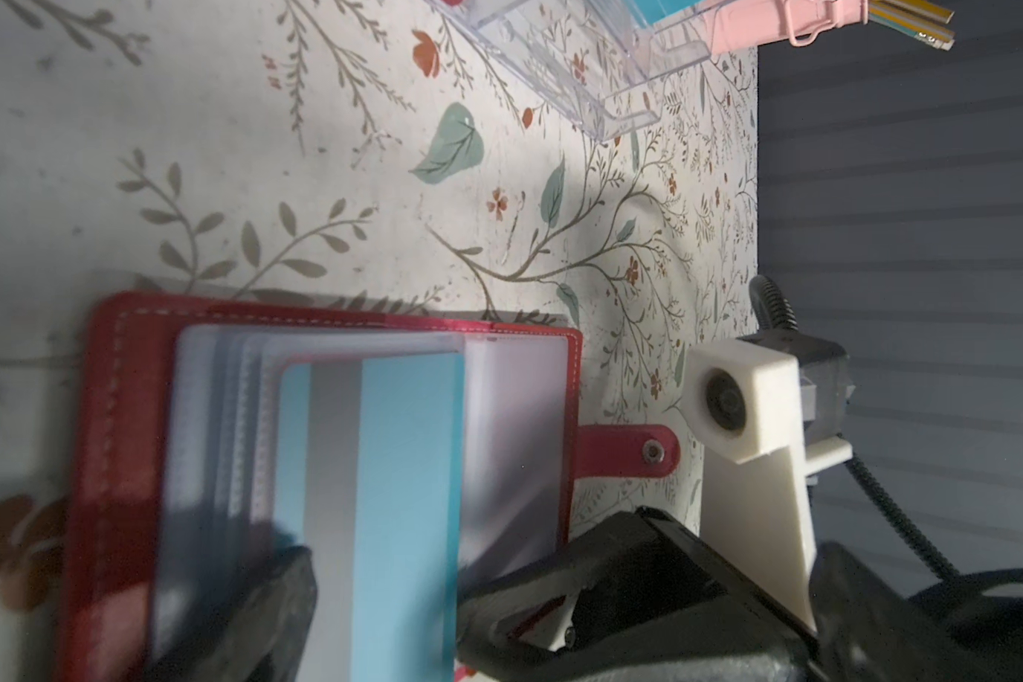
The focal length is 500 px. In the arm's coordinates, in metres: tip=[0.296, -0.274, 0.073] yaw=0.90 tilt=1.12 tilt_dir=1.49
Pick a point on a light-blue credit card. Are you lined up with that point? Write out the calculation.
Light-blue credit card: pixel (400, 459)
Going straight down, the gripper lands at: (384, 528)
Gap right in the image ≈ 0.004 m
Gap up in the image ≈ 0.014 m
Image right, in the arm's axes = (cos(yaw), sin(yaw)) = (cos(0.90), sin(0.90)) = (0.622, 0.783)
Image up, in the arm's axes = (-sin(yaw), cos(yaw)) = (-0.783, 0.622)
Move = gap right × image right + gap up × image up = 0.004 × (0.622, 0.783) + 0.014 × (-0.783, 0.622) = (-0.008, 0.012) m
Goal = tip + move = (0.296, -0.274) + (-0.008, 0.012) = (0.288, -0.262) m
Length of the move = √((-0.008)² + 0.012²) = 0.014 m
Lined up (within 0.02 m)? 0.014 < 0.02, so yes
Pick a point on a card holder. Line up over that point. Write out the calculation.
Card holder: pixel (114, 429)
Going straight down, the gripper lands at: (384, 528)
Gap right in the image ≈ -0.049 m
Gap up in the image ≈ 0.029 m
Image right, in the arm's axes = (cos(yaw), sin(yaw)) = (cos(0.90), sin(0.90)) = (0.622, 0.783)
Image up, in the arm's axes = (-sin(yaw), cos(yaw)) = (-0.783, 0.622)
Move = gap right × image right + gap up × image up = -0.049 × (0.622, 0.783) + 0.029 × (-0.783, 0.622) = (-0.053, -0.020) m
Goal = tip + move = (0.296, -0.274) + (-0.053, -0.020) = (0.243, -0.294) m
Length of the move = √((-0.053)² + (-0.020)²) = 0.057 m
Lined up to begin with (within 0.02 m)? 0.057 ≥ 0.02, so no
